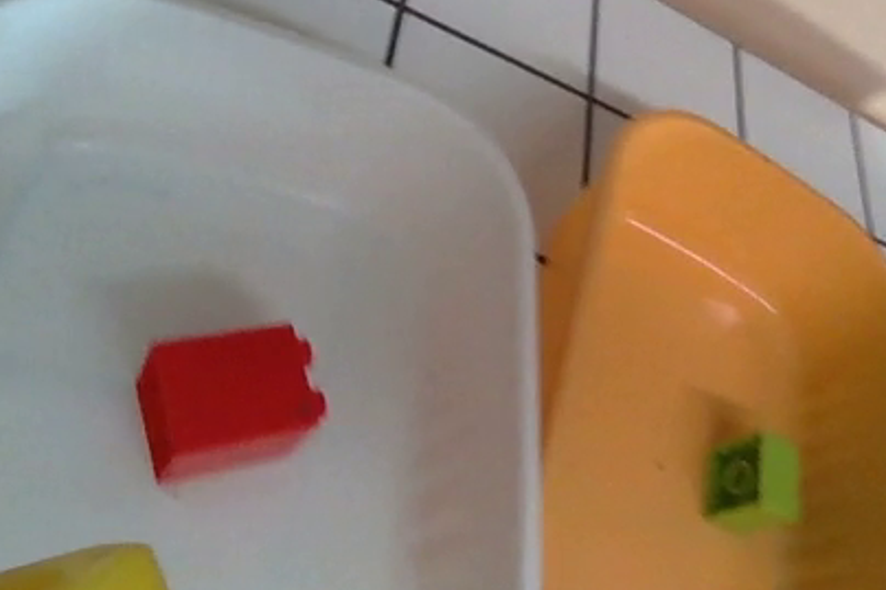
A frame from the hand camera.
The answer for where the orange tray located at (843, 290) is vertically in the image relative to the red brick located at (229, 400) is up.
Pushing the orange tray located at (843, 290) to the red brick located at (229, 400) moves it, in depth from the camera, closer
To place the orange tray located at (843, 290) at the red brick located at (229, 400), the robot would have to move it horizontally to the left in the image.
